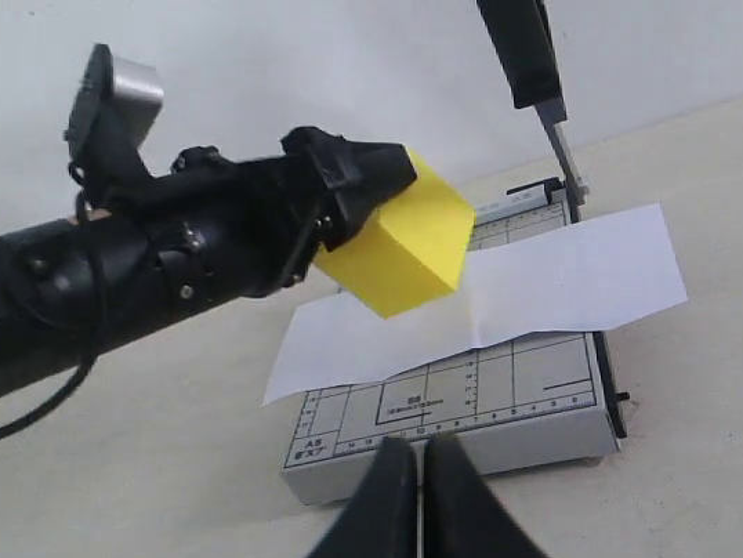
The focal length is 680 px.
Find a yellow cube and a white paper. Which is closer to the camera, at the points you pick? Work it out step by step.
Yellow cube: at (403, 261), depth: about 35.1 cm
White paper: at (597, 275), depth: about 39.5 cm
Comparison: 35.1 < 39.5
Answer: yellow cube
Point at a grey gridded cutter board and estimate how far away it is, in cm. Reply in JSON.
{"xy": [524, 399], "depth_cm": 33.9}
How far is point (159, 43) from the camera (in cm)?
60.2
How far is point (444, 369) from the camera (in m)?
0.383
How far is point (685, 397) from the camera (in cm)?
35.0
